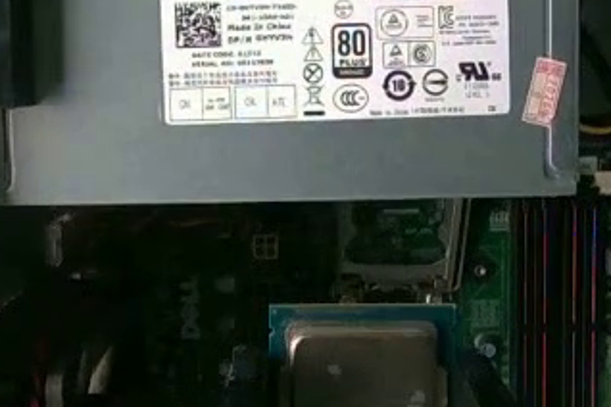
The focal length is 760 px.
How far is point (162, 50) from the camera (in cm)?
16.9
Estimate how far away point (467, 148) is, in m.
0.17
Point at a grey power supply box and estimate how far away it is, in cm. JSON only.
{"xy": [275, 6], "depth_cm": 16.9}
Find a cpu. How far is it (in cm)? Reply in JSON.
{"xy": [362, 394], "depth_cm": 15.1}
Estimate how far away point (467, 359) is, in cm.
14.7
